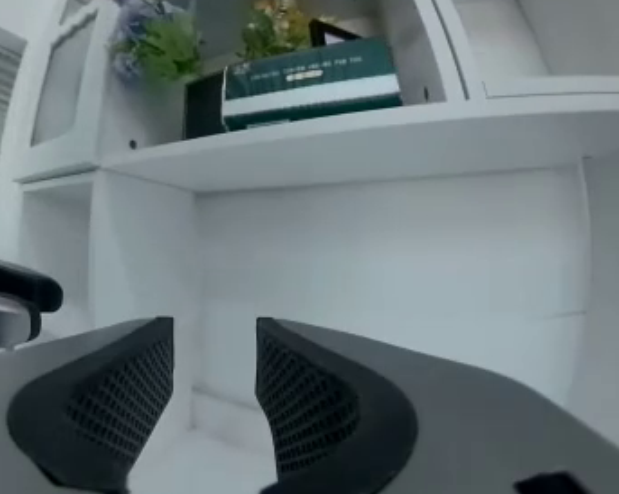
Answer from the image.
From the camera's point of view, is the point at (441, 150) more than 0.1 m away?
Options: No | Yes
Yes
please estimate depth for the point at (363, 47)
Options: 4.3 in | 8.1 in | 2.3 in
8.1 in
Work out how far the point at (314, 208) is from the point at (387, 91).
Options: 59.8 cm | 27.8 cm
27.8 cm
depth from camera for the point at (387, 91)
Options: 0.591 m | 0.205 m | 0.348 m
0.205 m
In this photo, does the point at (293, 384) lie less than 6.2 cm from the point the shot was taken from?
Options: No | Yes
No
